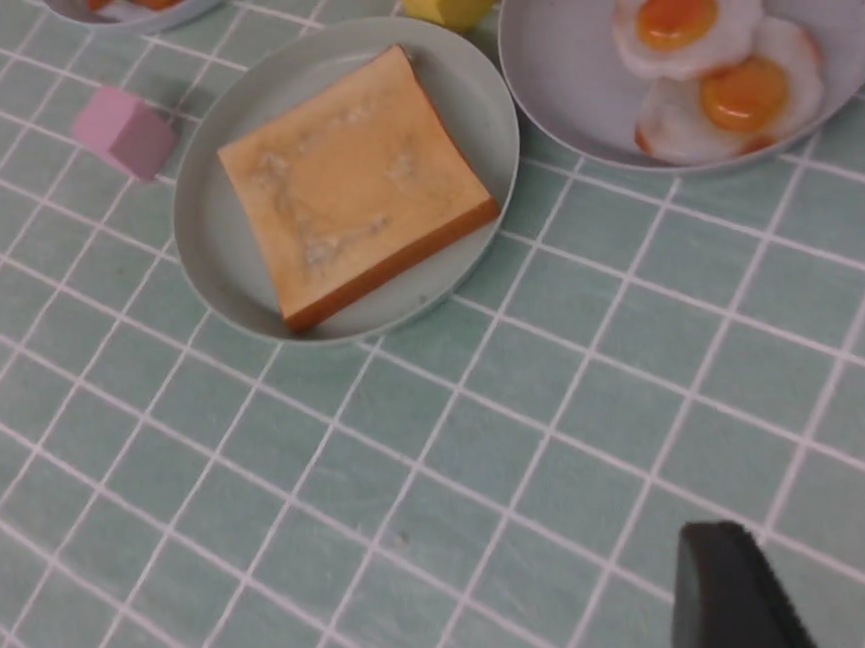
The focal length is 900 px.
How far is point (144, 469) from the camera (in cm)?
45.7
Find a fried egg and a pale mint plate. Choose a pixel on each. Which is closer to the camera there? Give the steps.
Fried egg: pixel (713, 117), depth ~ 42.9 cm
Pale mint plate: pixel (458, 75), depth ~ 47.9 cm
Compare the depths: 42.9 < 47.9
Closer to the camera: fried egg
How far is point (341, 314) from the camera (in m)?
0.454
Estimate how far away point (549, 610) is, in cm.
37.5
